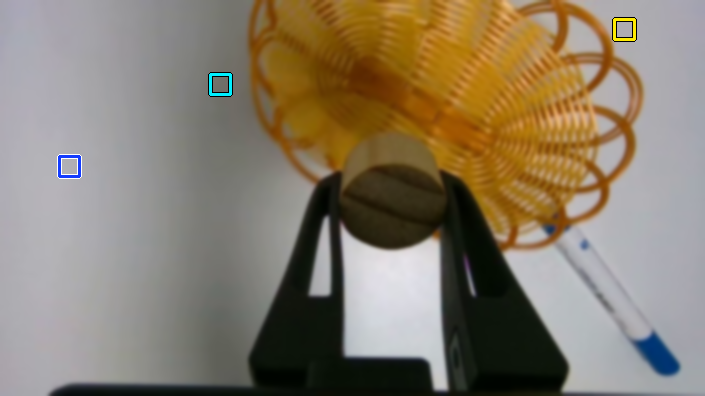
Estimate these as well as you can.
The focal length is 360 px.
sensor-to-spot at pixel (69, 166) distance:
0.196 m
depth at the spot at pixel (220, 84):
0.194 m
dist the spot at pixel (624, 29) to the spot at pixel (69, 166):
0.318 m
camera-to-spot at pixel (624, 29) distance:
0.198 m
